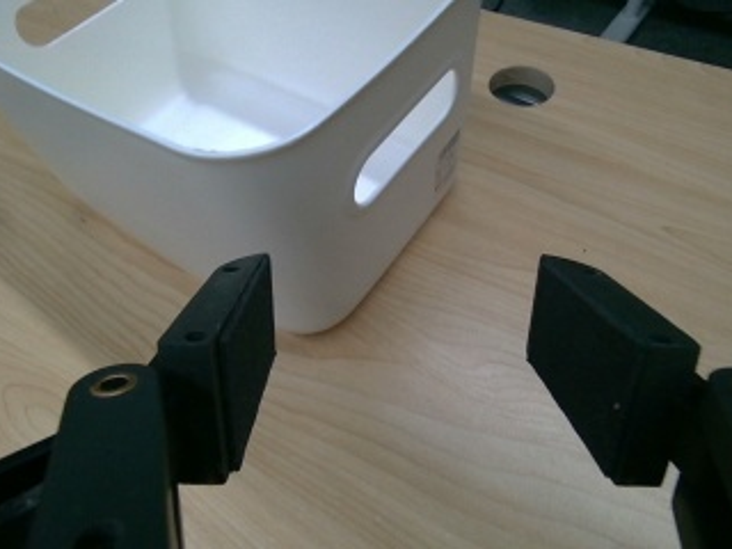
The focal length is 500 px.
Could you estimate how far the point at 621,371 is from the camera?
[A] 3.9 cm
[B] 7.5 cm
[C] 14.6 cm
[B]
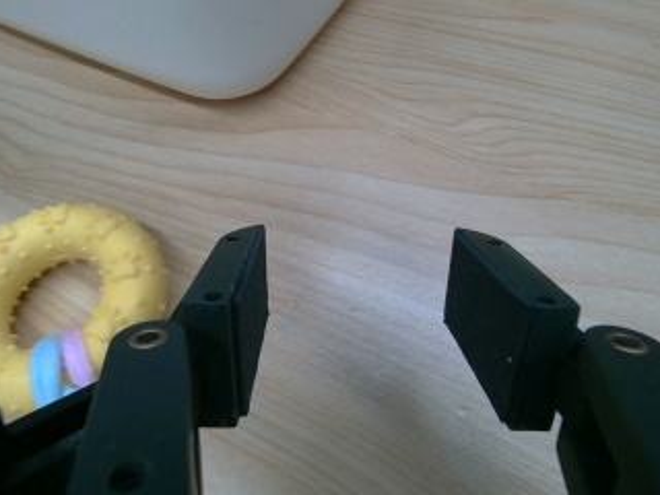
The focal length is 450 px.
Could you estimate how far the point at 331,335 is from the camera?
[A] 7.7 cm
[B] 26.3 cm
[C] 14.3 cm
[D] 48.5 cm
[C]
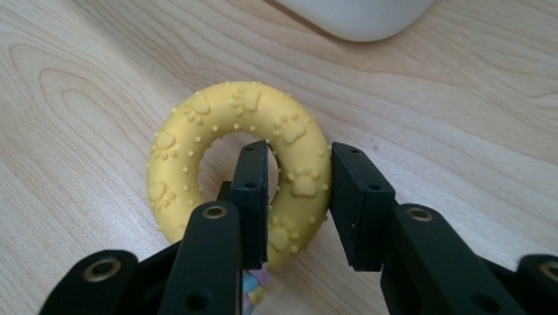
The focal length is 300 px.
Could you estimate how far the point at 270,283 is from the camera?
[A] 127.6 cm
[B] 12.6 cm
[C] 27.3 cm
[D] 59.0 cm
[B]
